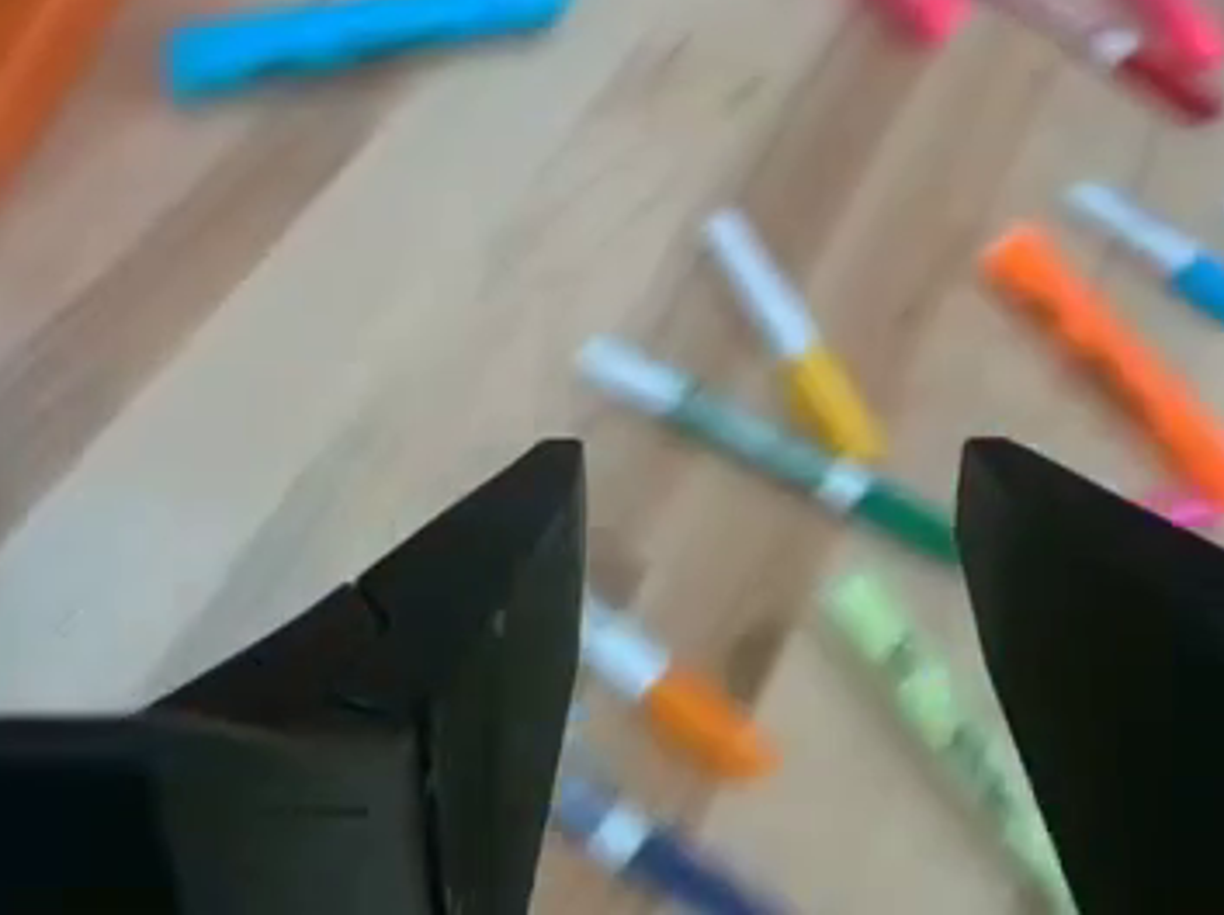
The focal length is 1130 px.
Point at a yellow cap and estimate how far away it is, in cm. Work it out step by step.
Position in the image: (823, 393)
Endpoints: (801, 354), (860, 460)
Apparent size = √((860 − 801)² + (460 − 354)²) = 121 px
Real size ≈ 3.5 cm
Distance from the camera = focal length × real size / apparent size = 1130 × 3.5 / 121 = 32.7 cm
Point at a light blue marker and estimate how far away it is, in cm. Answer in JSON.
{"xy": [313, 36], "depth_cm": 31.2}
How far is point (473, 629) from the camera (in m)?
0.068
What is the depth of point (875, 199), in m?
0.377
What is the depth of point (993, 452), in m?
0.104
